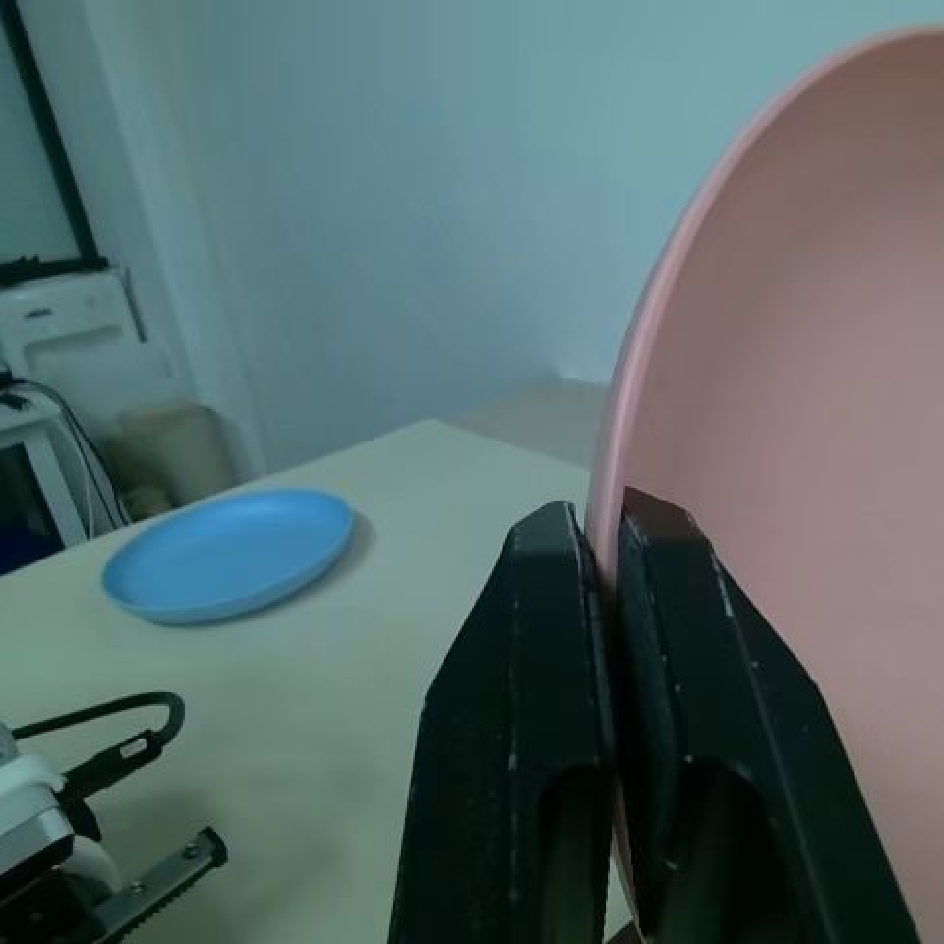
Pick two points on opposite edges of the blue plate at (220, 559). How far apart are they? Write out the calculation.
True size ≈ 19.6 cm
Edges: (108, 597), (353, 515)
Apparent size = √((353 − 108)² + (597 − 515)²) = 258 px
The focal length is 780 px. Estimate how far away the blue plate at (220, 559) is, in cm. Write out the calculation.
Distance = focal length × true size ÷ apparent size = 780 × 19.6 ÷ 258 = 59.3 cm
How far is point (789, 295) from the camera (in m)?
0.124
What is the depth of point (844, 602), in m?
0.129
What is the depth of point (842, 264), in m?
0.130
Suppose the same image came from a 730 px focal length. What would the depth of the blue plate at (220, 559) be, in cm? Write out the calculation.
Distance = focal length × true size ÷ apparent size = 730 × 19.6 ÷ 258 = 55.5 cm
